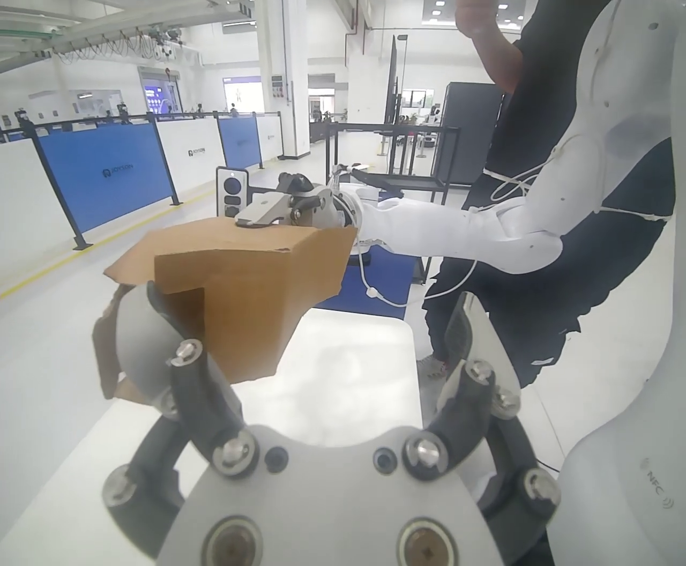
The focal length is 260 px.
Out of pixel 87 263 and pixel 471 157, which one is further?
pixel 471 157

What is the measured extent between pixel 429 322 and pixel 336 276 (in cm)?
89.9

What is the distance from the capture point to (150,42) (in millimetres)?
4554

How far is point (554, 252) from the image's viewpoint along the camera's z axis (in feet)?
1.18

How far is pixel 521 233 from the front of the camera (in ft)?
1.20

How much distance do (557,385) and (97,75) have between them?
23.545 ft

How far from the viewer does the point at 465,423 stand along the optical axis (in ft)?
0.22

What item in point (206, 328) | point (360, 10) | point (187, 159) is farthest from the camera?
point (360, 10)

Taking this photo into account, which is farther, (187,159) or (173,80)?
(173,80)

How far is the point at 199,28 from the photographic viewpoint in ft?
16.95

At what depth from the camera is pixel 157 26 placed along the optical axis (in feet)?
14.53

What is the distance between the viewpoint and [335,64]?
6.07 m

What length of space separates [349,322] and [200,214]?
339.2 centimetres

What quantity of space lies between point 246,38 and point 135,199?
16.206 feet

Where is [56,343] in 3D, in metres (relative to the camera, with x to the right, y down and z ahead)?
(-1.746, 0.384, 1.490)

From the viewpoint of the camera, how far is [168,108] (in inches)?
200.63

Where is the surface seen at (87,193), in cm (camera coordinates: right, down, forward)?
(-256.1, -92.7, 250.8)

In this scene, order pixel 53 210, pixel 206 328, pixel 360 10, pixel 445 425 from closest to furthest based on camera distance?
pixel 445 425 → pixel 206 328 → pixel 53 210 → pixel 360 10

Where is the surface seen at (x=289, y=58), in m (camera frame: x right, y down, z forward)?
(-0.921, -4.709, 5.166)

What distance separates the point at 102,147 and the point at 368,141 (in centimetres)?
547.9

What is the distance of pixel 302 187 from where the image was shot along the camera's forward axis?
0.23 m

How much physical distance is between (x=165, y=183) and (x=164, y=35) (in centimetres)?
405.4

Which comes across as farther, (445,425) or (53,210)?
(53,210)
